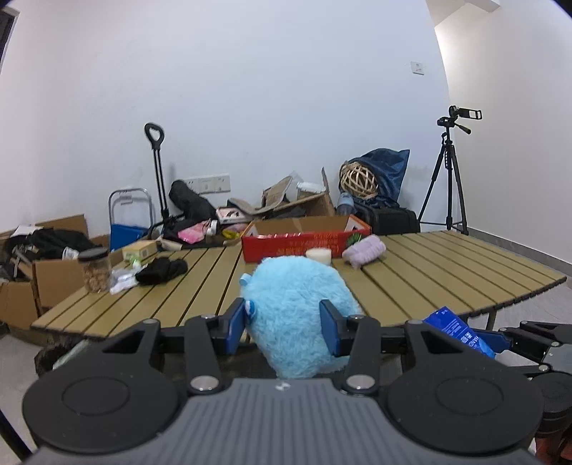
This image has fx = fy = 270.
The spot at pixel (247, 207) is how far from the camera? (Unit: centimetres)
Roughly 107.3cm from the viewpoint.

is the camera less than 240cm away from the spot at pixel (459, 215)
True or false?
True.

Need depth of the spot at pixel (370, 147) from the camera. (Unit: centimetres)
Roughly 139.9cm.

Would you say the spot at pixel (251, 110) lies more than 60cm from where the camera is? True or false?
True.

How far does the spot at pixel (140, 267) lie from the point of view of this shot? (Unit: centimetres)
I'd estimate 66.6cm.

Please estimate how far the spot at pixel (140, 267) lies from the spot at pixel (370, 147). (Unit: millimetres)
About 1297mm, straight-line.

